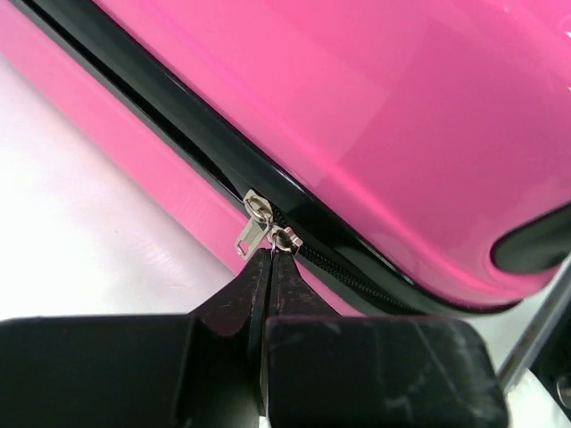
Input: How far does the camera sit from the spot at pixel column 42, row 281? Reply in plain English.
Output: The spot at pixel column 42, row 281 is at a depth of 21.5 cm.
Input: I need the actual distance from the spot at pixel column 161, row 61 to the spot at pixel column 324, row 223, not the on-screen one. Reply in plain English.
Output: A straight line from the spot at pixel column 161, row 61 to the spot at pixel column 324, row 223 would be 9.1 cm long.
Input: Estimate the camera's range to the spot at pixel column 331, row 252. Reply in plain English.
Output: Looking through the camera, the spot at pixel column 331, row 252 is about 14.2 cm away.
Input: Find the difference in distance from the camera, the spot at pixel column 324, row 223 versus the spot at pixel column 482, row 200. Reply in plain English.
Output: The extra depth of the spot at pixel column 324, row 223 over the spot at pixel column 482, row 200 is 2.9 cm.
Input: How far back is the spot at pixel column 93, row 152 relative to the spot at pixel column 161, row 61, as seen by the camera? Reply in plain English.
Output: The depth offset of the spot at pixel column 93, row 152 relative to the spot at pixel column 161, row 61 is 11.8 cm.
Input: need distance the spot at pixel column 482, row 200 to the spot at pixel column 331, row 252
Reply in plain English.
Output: As the crow flies, the spot at pixel column 482, row 200 to the spot at pixel column 331, row 252 is 5.9 cm.
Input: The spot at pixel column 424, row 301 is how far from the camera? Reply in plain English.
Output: The spot at pixel column 424, row 301 appears at a camera distance of 13.6 cm.
